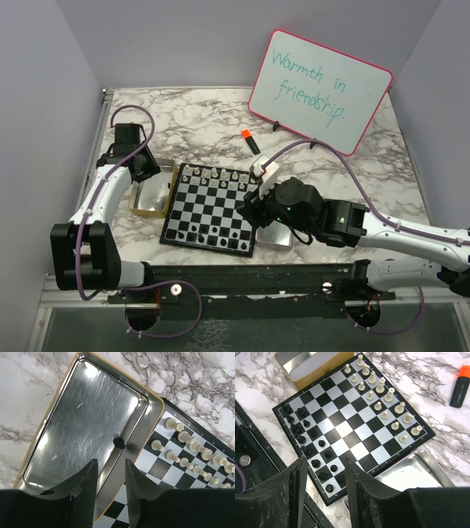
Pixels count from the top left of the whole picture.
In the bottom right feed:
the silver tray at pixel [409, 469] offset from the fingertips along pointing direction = 9.1 cm
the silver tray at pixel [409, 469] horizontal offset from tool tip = 17.5 cm right
